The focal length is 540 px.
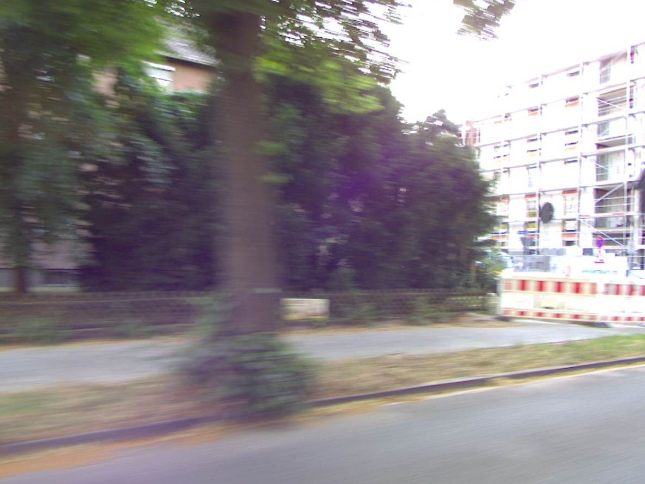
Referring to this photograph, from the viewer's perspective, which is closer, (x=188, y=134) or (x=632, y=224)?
(x=188, y=134)

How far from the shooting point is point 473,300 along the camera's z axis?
1608 cm

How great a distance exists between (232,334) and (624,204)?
38.5 meters

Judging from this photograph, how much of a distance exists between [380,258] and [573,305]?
21.8 feet

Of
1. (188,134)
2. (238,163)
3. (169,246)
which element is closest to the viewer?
(238,163)

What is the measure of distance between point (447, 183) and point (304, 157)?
3.91m

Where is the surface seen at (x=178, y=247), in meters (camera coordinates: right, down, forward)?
(-2.90, 0.11, 10.67)

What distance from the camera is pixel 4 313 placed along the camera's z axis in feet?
31.1

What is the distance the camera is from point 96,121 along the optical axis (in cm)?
1007

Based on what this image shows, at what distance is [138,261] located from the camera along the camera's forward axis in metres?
11.2

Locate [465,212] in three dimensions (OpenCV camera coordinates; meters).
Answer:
(3.71, -0.72, 14.25)

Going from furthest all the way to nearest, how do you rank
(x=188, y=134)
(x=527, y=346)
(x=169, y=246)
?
(x=188, y=134)
(x=169, y=246)
(x=527, y=346)

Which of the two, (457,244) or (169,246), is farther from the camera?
(457,244)

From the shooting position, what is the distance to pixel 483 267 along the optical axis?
24.5 metres

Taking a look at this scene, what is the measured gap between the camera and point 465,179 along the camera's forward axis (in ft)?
44.0

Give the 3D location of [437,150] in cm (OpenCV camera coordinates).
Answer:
(274, -211, 1317)

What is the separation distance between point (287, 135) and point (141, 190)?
11.3ft

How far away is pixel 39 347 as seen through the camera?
7234 millimetres

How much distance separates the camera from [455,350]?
811 cm

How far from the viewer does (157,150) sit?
11583 mm

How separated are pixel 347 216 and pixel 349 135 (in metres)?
1.83

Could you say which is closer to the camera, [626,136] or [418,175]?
[418,175]

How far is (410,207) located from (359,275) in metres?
1.98
